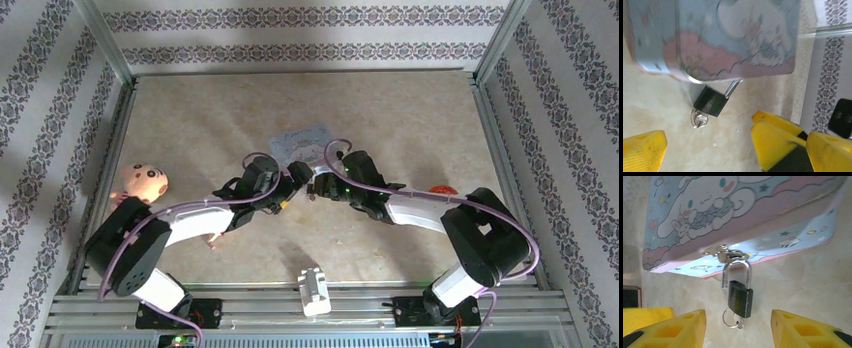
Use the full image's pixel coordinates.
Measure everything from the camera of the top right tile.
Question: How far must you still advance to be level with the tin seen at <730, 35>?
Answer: The tin seen at <730, 35> is 2.3 centimetres ahead.

